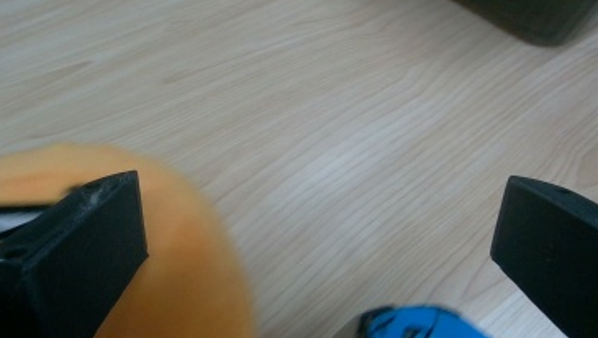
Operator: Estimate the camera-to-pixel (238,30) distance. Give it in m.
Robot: 0.290
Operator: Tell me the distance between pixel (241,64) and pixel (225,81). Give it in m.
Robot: 0.021
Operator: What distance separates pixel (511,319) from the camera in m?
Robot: 0.170
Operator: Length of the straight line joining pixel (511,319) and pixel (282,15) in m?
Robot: 0.268
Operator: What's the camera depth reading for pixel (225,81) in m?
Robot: 0.255
